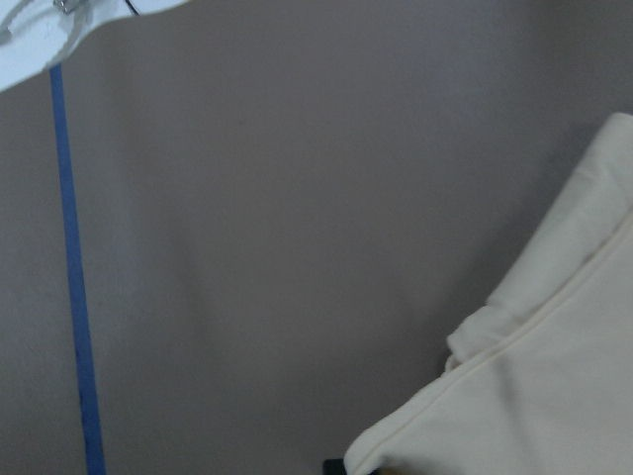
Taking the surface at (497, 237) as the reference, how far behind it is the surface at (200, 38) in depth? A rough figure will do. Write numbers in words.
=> Four inches.
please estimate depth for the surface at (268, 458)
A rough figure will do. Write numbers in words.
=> Eight inches.
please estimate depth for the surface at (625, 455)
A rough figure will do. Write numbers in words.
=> Seven inches.
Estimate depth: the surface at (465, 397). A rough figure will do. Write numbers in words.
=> Eight inches.
